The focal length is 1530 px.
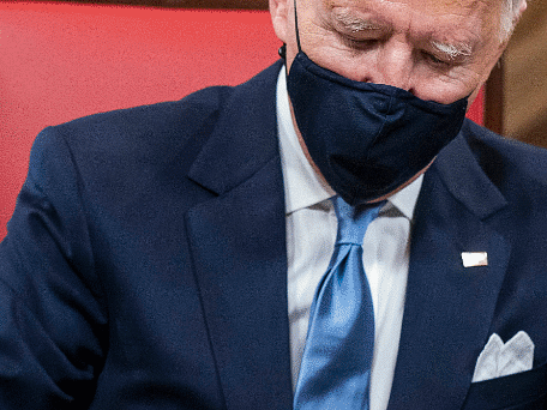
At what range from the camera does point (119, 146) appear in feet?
4.87

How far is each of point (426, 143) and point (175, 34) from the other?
37cm

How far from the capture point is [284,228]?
1.43 metres

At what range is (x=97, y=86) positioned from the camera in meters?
1.60

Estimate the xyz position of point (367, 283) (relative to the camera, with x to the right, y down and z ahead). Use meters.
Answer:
(0.09, 0.07, 1.38)

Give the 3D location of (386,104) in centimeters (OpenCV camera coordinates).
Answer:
(10, -9, 134)

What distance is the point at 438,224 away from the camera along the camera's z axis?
1476 millimetres

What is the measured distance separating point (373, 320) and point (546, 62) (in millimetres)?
2864

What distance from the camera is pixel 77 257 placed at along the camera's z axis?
1437 millimetres

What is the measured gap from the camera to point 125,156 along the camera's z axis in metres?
1.48

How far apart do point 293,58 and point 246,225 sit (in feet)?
0.53

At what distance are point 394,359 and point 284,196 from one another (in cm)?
19

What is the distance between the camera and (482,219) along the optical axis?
59.1 inches

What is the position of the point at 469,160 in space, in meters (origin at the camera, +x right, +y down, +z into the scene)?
(0.20, -0.05, 1.56)

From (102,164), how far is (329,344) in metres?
0.28

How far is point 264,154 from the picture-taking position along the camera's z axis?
1.47 m

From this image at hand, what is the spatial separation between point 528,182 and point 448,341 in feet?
0.76

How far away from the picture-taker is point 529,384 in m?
1.46
